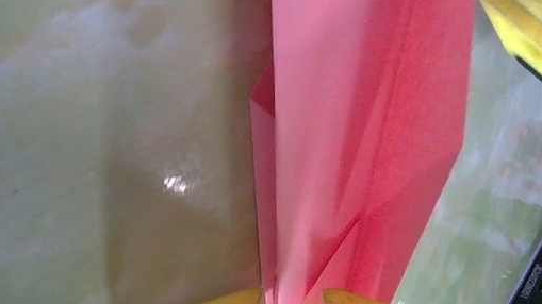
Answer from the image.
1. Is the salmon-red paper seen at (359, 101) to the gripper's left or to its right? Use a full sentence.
In this image, the salmon-red paper seen at (359, 101) sits on the gripper's right.
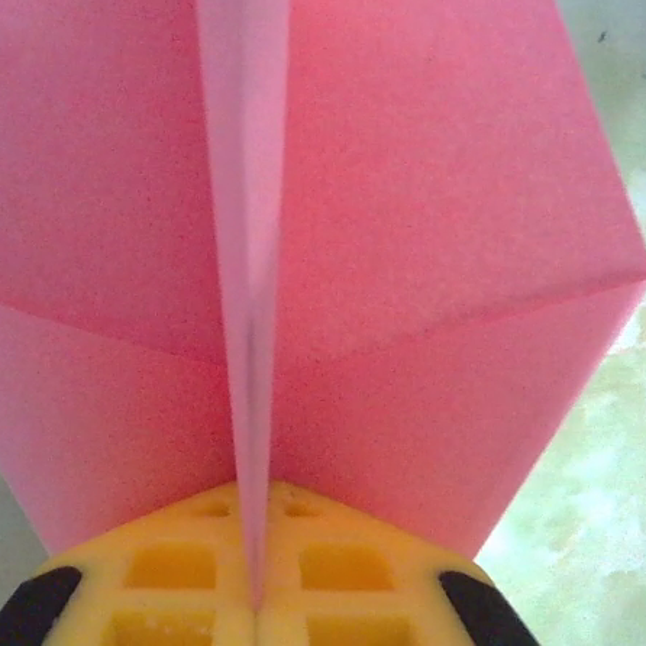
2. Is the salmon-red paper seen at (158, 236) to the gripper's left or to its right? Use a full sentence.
In this image, the salmon-red paper seen at (158, 236) sits on the gripper's left.
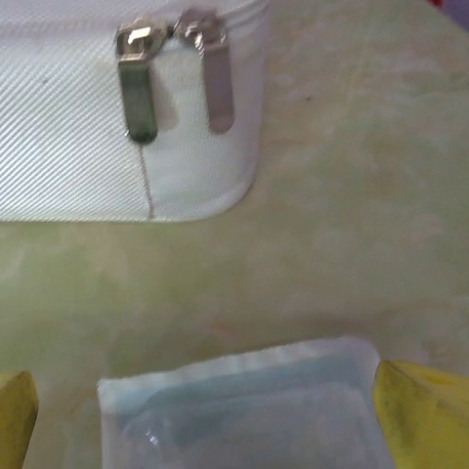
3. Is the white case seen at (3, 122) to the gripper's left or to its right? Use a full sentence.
In this image, the white case seen at (3, 122) sits on the gripper's left.
